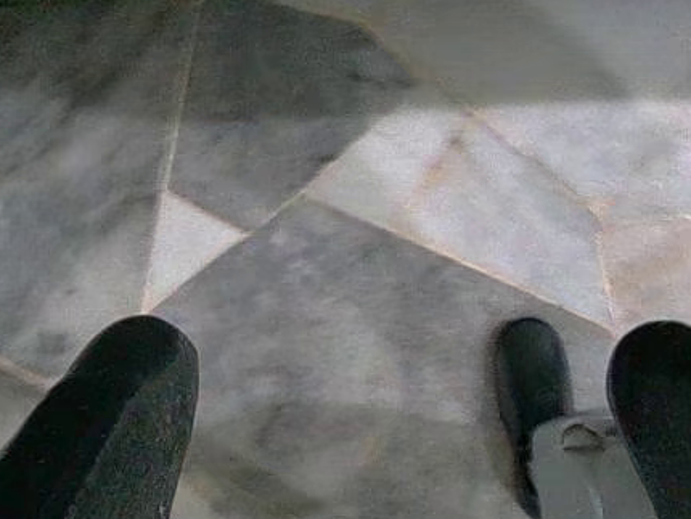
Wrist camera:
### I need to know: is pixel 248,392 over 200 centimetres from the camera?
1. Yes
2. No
2

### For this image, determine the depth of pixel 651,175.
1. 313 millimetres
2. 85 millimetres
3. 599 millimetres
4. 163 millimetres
3

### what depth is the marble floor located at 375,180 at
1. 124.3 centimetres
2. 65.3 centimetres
2

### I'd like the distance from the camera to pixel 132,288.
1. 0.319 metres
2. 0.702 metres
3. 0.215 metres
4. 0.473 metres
2

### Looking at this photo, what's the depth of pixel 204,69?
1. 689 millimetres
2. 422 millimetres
1

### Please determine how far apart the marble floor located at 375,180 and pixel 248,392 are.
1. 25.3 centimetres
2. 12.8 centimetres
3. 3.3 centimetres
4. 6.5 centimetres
1

